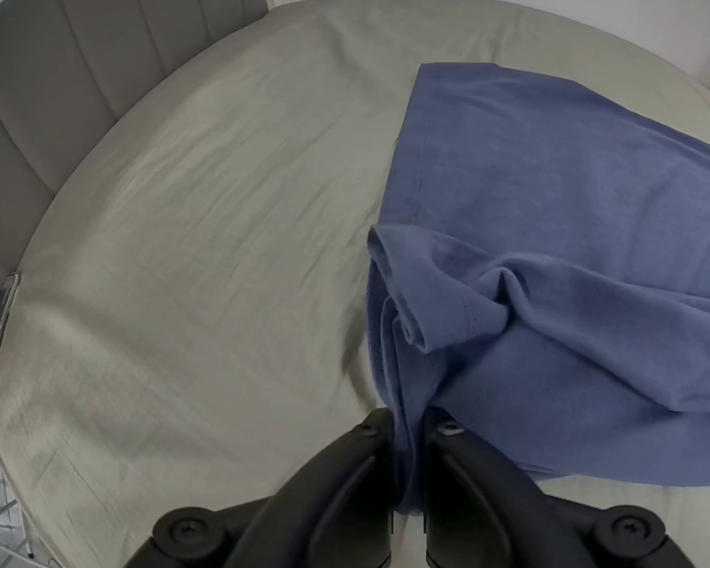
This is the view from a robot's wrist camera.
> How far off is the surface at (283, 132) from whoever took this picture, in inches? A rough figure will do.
Around 9 in.
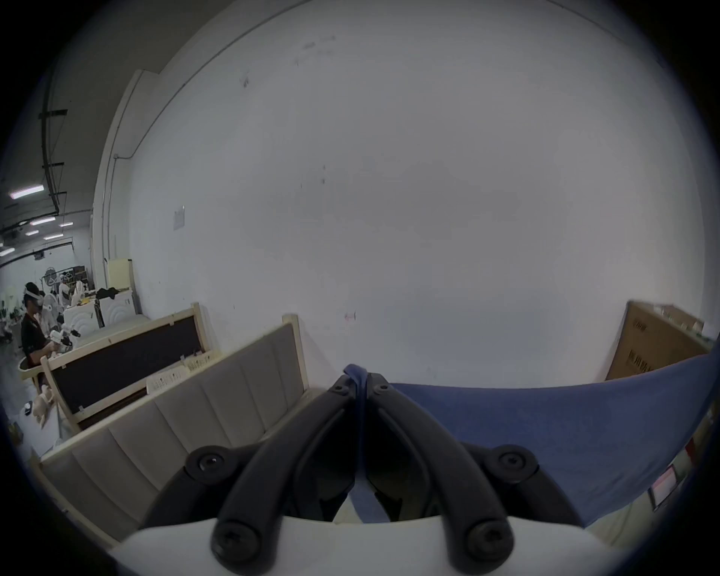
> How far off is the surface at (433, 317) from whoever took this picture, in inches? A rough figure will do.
Around 29 in.
